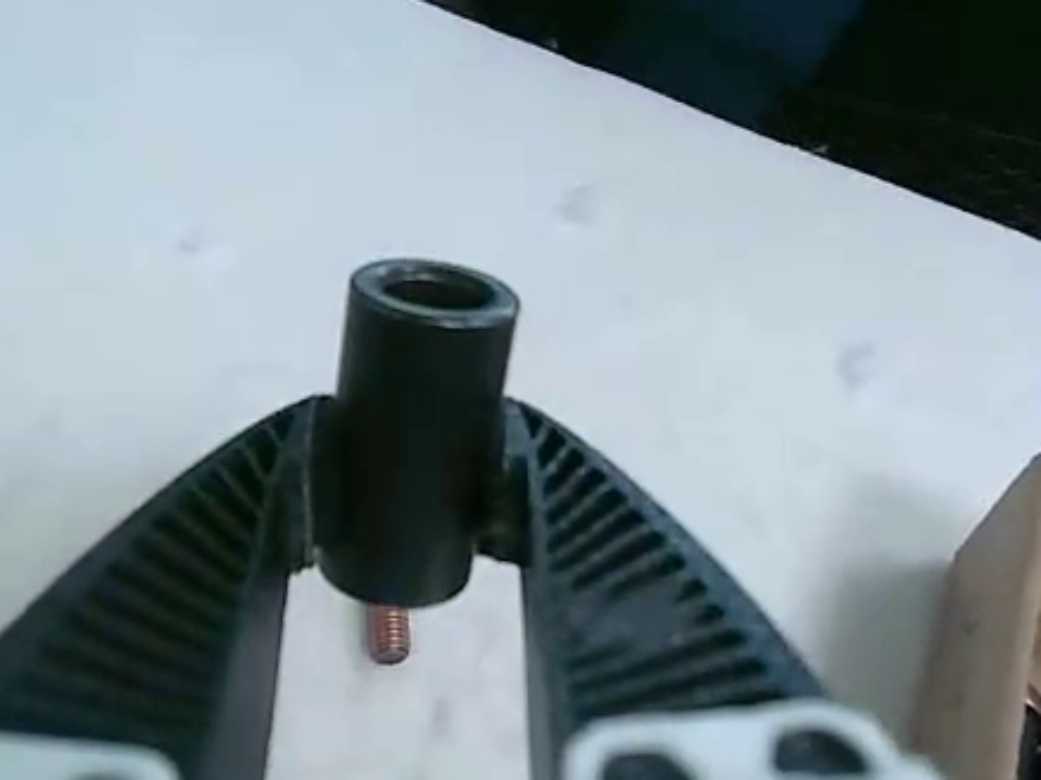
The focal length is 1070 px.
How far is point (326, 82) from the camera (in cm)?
47.5
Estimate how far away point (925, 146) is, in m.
0.600
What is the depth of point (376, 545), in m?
0.123
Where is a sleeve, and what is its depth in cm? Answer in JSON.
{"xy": [426, 424], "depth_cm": 11.8}
